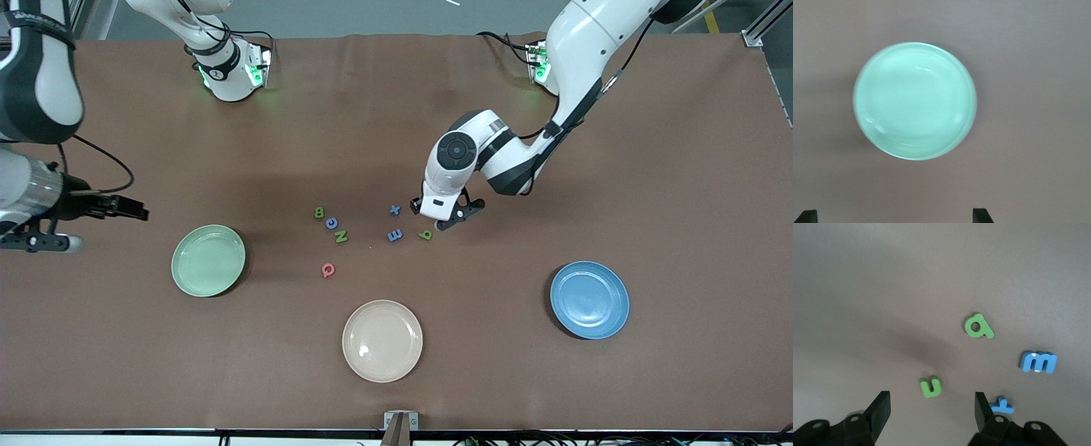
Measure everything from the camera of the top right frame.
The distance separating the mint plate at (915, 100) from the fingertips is 0.307 meters.
